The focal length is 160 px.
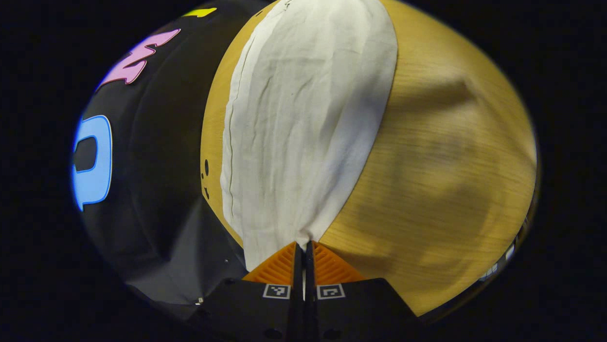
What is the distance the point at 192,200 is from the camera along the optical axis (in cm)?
55.3

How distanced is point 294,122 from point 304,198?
8.0 centimetres

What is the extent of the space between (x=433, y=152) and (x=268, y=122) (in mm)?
162

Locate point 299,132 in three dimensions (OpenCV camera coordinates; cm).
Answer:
(-0.4, -4.0, 13.6)

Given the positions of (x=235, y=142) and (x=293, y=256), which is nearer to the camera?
(x=293, y=256)

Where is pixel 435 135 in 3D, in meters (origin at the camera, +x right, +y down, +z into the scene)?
(0.076, -0.024, 0.064)

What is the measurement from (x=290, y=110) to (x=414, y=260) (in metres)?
0.182

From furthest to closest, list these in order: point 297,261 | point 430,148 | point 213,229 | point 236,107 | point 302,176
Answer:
point 213,229 → point 236,107 → point 302,176 → point 297,261 → point 430,148

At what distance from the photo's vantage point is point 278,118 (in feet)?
0.500

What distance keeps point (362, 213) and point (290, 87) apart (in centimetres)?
14.5

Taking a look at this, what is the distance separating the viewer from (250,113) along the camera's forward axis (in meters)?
0.190

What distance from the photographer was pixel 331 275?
78mm

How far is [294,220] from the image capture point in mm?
152

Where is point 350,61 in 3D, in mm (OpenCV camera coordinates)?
(36, -96, 87)

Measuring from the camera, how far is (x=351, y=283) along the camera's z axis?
0.062 meters

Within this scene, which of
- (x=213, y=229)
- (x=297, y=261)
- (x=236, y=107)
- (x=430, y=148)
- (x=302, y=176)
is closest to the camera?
(x=430, y=148)

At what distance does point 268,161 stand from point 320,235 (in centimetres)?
10.5

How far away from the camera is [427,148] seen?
0.069 m

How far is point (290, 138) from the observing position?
14.5cm

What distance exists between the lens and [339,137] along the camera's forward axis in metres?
0.107

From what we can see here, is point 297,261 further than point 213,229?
No

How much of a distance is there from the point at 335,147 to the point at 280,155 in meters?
0.066
